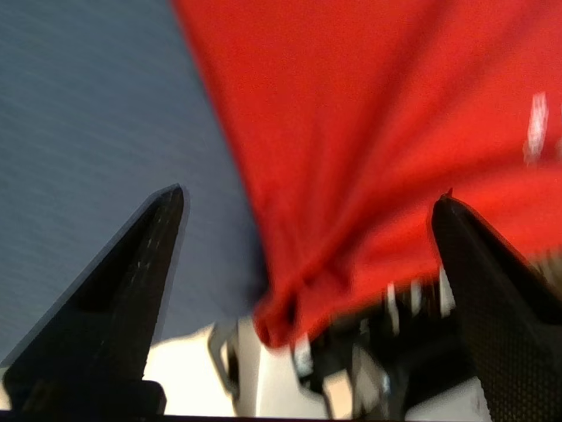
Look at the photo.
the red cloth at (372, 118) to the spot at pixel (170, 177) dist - 12cm.
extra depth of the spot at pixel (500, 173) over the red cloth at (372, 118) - 3cm.
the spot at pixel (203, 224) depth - 21cm.
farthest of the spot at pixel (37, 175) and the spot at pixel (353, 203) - The spot at pixel (353, 203).
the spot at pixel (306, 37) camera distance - 20cm.
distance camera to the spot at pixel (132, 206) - 20cm.
